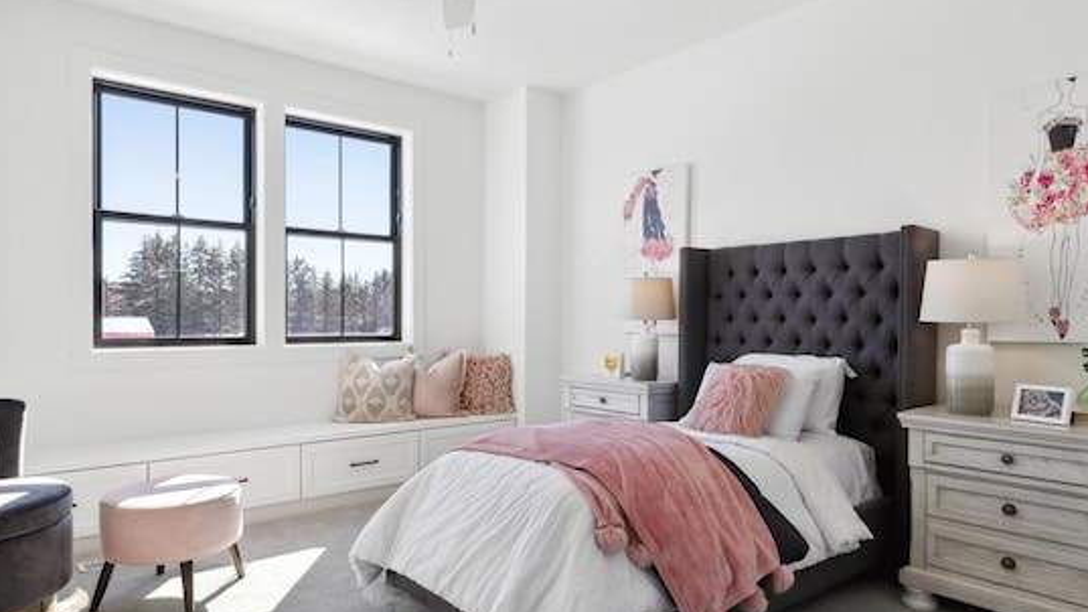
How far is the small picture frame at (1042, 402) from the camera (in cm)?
253.3
